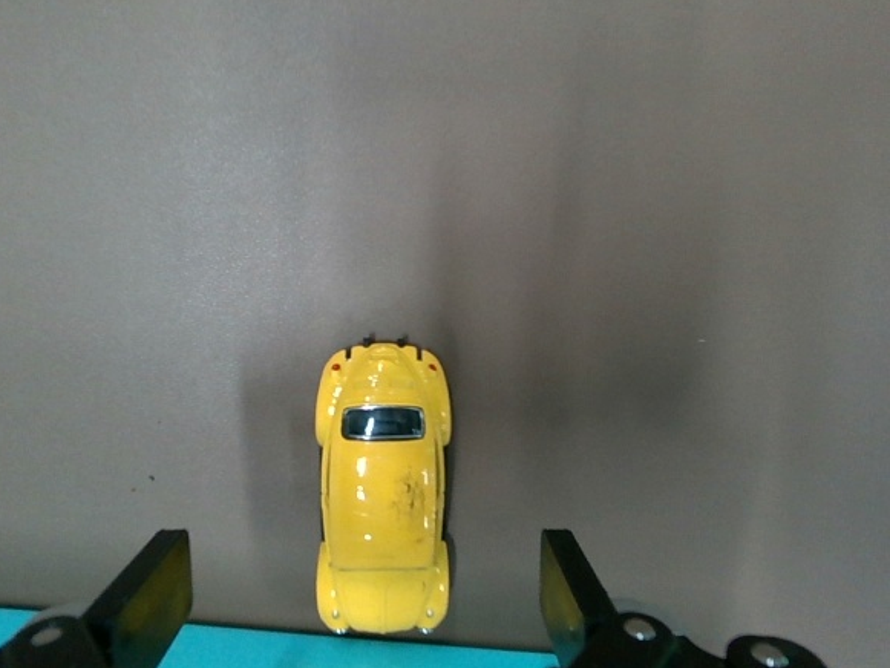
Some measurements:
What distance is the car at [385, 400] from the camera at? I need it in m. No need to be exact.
0.19 metres
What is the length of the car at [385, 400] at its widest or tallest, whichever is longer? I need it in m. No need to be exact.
0.10 metres
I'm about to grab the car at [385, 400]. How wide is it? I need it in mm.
39 millimetres
